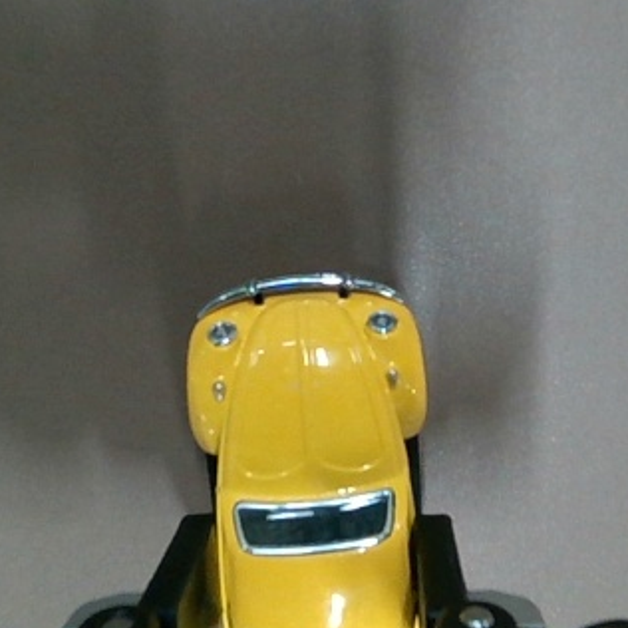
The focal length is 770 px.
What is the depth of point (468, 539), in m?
0.17
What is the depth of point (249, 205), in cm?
15.3
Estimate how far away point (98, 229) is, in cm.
15.2
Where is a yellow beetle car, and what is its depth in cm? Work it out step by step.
Position in the image: (305, 362)
Edge pixels: (215, 508), (416, 508)
Span in the image = 416 - 215 = 201 px
Actual span: about 3.6 cm
Distance = focal length * actual span / span in the image = 770 * 3.6 / 201 = 13.8 cm
